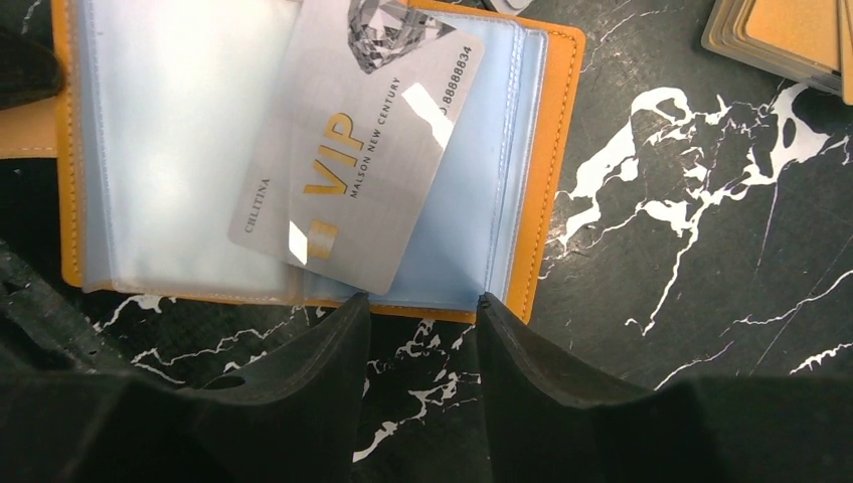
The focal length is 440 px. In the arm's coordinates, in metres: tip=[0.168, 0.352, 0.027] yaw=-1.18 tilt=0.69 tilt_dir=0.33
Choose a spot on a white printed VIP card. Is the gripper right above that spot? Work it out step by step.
White printed VIP card: at (380, 64)
Spot straight below the gripper: (421, 298)
Offset right in the picture ~ -0.012 m
Offset up in the picture ~ 0.076 m
Picture right, in the arm's axes = (cos(yaw), sin(yaw)) = (cos(-1.18), sin(-1.18)) = (0.381, -0.925)
Picture up, in the arm's axes = (-sin(yaw), cos(yaw)) = (0.925, 0.381)
Move = offset right * picture right + offset up * picture up = -0.012 * (0.381, -0.925) + 0.076 * (0.925, 0.381) = (0.066, 0.040) m
Goal = tip + move = (0.168, 0.352) + (0.066, 0.040) = (0.234, 0.392) m
Distance to move = sqrt(0.066**2 + 0.040**2) = 0.077 m
Lined up (within 0.02 m)? 0.077 >= 0.02, so no
